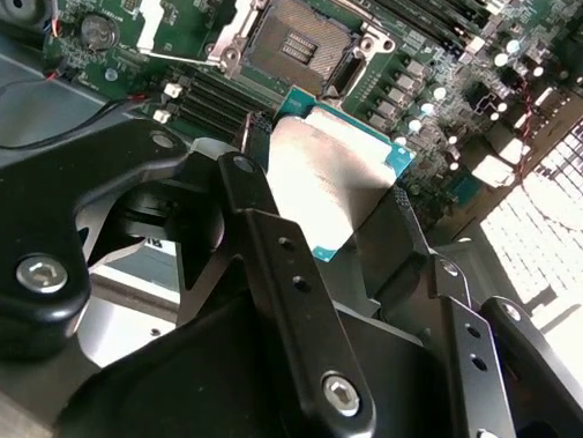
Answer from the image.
please estimate depth for the cpu cover near <192, 0> approx. 26.5 centimeters
What's the distance from my viewpoint to pixel <430, 14>? approx. 26.8 centimeters
Of pixel <471, 130> and pixel <525, 291>, which one is farther from the camera? pixel <471, 130>
quick check: pixel <116, 193> or pixel <57, 408> closer to cam? pixel <57, 408>
Tell me the distance between pixel <216, 101> and the cpu cover near <192, 0>. approx. 6.3 centimeters
